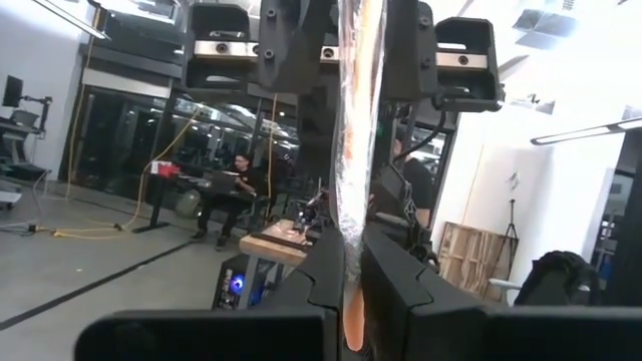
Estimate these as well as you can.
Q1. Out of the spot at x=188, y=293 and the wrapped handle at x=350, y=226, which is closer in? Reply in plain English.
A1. It looks like the wrapped handle at x=350, y=226 is nearer.

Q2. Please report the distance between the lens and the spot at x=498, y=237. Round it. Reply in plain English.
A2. 4.1 meters, roughly.

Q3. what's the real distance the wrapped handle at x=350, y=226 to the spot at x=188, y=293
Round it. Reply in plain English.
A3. ~3.1 meters

